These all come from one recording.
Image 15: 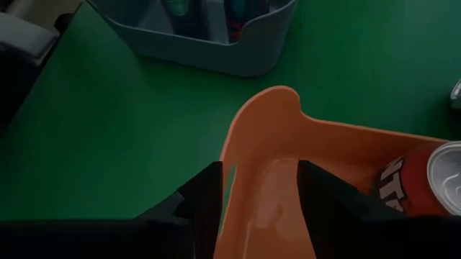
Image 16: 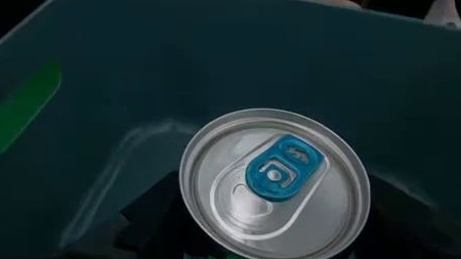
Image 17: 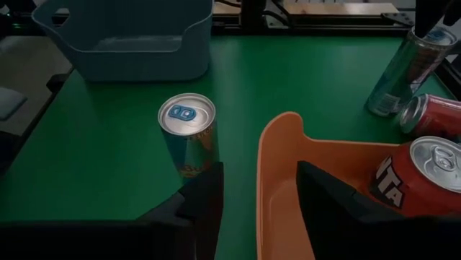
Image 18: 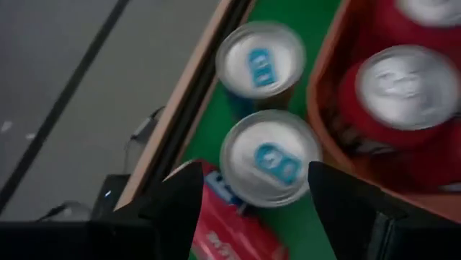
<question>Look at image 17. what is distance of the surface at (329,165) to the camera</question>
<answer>about 29.2 cm</answer>
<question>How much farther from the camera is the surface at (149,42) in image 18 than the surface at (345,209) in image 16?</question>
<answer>123.2 cm</answer>
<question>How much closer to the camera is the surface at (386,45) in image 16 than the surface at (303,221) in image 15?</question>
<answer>6.5 cm</answer>
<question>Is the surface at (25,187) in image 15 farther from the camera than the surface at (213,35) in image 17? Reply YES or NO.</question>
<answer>NO</answer>
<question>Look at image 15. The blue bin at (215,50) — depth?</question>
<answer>about 27.8 cm</answer>
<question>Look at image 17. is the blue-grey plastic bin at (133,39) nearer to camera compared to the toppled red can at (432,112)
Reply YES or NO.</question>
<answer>NO</answer>
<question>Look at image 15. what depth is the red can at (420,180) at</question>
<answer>about 14.3 cm</answer>
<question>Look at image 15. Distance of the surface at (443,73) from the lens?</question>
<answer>about 31.7 cm</answer>
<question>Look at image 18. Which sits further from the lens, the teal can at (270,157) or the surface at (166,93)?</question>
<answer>the surface at (166,93)</answer>
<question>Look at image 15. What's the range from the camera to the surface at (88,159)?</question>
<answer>about 30.4 cm</answer>
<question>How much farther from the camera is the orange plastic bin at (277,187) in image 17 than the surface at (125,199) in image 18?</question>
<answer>5.5 cm</answer>
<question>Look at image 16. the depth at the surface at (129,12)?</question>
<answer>about 20.4 cm</answer>
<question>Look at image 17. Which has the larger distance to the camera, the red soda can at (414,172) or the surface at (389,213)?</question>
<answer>the red soda can at (414,172)</answer>
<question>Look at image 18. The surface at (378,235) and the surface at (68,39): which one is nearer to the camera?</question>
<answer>the surface at (378,235)</answer>
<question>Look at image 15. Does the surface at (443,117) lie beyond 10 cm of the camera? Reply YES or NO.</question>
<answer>YES</answer>
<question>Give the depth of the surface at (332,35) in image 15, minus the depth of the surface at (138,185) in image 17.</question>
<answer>4.7 cm</answer>
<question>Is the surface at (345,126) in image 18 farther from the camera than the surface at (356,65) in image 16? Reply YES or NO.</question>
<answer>NO</answer>
